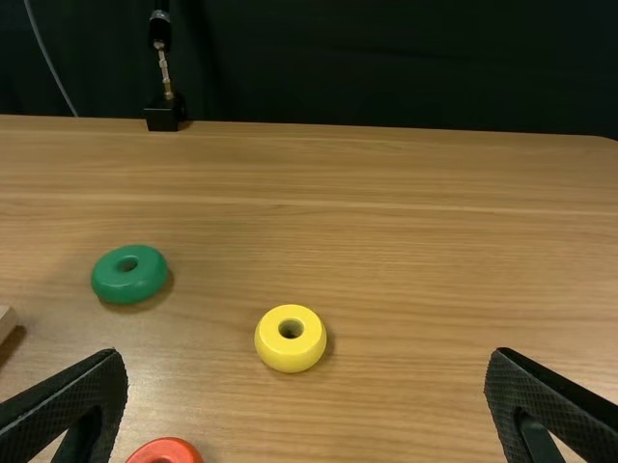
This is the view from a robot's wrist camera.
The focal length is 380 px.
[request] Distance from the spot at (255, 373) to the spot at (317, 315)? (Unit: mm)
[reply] Around 57 mm.
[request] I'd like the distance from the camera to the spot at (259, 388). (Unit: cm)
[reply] I'd say 24.0 cm.
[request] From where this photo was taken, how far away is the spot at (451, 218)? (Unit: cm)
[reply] 39.6 cm or so.
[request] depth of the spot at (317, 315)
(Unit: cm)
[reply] The depth is 26.3 cm.
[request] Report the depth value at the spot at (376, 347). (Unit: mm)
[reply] The spot at (376, 347) sits about 266 mm away.
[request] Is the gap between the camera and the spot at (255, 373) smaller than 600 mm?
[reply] Yes
